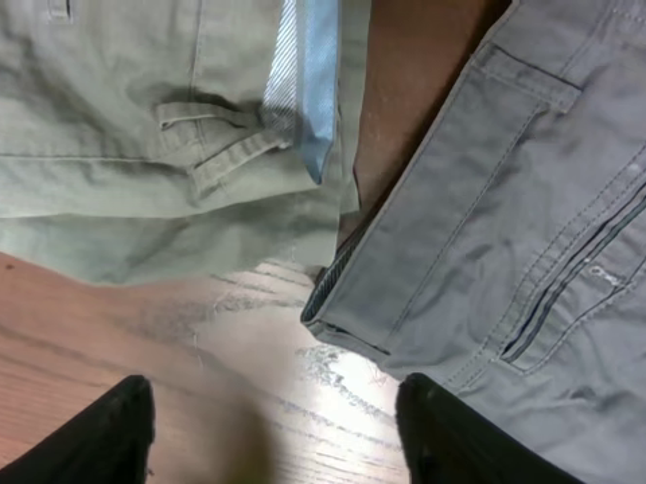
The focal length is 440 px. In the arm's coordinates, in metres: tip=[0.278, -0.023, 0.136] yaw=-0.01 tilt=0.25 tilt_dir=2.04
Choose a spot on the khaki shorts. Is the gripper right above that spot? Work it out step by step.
Khaki shorts: at (45, 121)
Spot straight below the gripper: (302, 261)
Error right in the picture ≈ -0.118 m
Error up in the picture ≈ 0.062 m
Picture right, in the arm's axes = (cos(yaw), sin(yaw)) = (cos(-0.01), sin(-0.01)) = (1.000, -0.010)
Picture up, in the arm's axes = (-sin(yaw), cos(yaw)) = (0.010, 1.000)
Move = error right * picture right + error up * picture up = -0.118 * (1.000, -0.010) + 0.062 * (0.010, 1.000) = (-0.117, 0.063) m
Target = tip + move = (0.278, -0.023) + (-0.117, 0.063) = (0.161, 0.040) m
Length of the move = sqrt((-0.117)^2 + 0.063^2) = 0.133 m
Lined up (within 0.02 m)? 0.133 >= 0.02, so no
